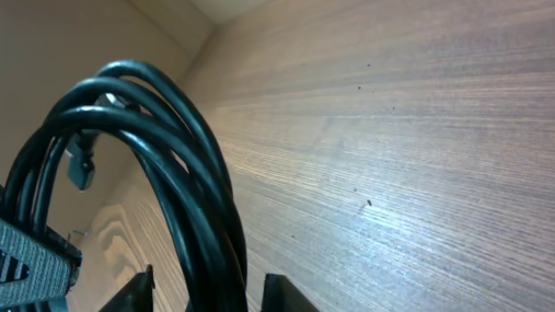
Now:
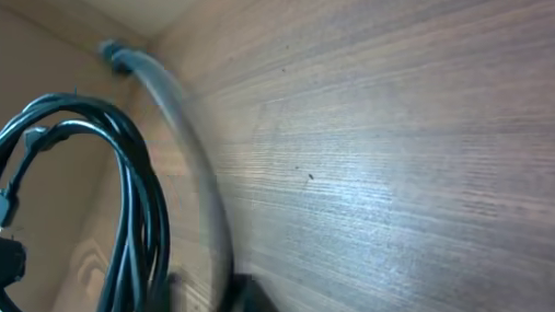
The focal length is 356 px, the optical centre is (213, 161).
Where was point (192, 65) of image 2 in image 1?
[258, 60]
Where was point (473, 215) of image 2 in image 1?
[553, 288]
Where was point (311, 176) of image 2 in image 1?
[369, 203]
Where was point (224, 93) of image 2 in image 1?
[289, 97]
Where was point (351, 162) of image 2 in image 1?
[418, 199]
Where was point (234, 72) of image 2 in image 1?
[304, 78]
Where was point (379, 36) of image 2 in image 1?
[477, 77]
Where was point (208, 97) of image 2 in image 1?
[270, 97]
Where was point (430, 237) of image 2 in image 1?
[495, 297]
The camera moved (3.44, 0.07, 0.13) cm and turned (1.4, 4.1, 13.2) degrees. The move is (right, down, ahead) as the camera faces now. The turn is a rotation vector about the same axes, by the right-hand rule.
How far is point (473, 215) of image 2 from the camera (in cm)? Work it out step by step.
Same point in image 1: (553, 288)
Lens distortion: small
Without the rotation = (553, 288) rotated by (-1.4, -4.1, -13.2) degrees = (529, 216)
Disparity in x = 529 - 473 = 56 px
Pixels from centre = 529 - 213 = 316 px
Depth = (focal length * move right - pixels from centre * move ahead) / disparity = (356 * 3.44 - 316 * 0.13) / 56 = (1224.64 - 41.08) / 56 = 1183.56 / 56 = 21.1 cm
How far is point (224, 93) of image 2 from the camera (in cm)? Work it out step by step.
Same point in image 1: (289, 97)
Lens distortion: small
Without the rotation = (289, 97) rotated by (-1.4, -4.1, -13.2) degrees = (247, 94)
Disparity in x = 247 - 224 = 23 px
Pixels from centre = 247 - 213 = 34 px
Depth = (focal length * move right - pixels from centre * move ahead) / disparity = (356 * 3.44 - 34 * 0.13) / 23 = (1224.64 - 4.42) / 23 = 1220.22 / 23 = 53.1 cm
